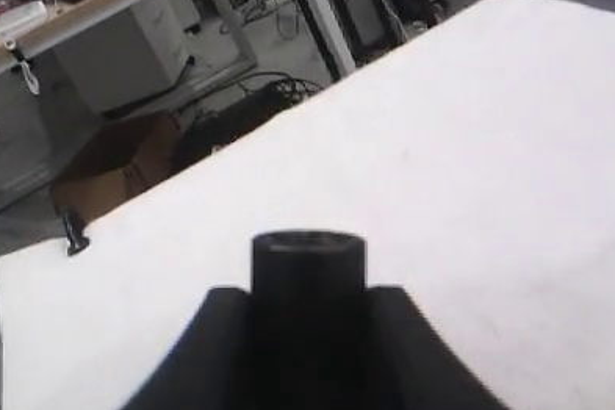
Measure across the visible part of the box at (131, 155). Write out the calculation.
Physical span ≈ 39.5 cm
Opposite edges: (52, 201), (177, 129)
Span in the image = √((177 − 52)² + (201 − 129)²) = 144 px
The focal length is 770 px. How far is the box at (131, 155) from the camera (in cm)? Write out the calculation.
Depth = focal length × physical span ÷ span in the image = 770 × 39.5 ÷ 144 = 211.2 cm
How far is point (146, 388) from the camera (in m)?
0.087
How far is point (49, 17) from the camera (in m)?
1.647
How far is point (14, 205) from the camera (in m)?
2.667
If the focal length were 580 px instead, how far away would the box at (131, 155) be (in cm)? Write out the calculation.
Depth = focal length × physical span ÷ span in the image = 580 × 39.5 ÷ 144 = 159.1 cm
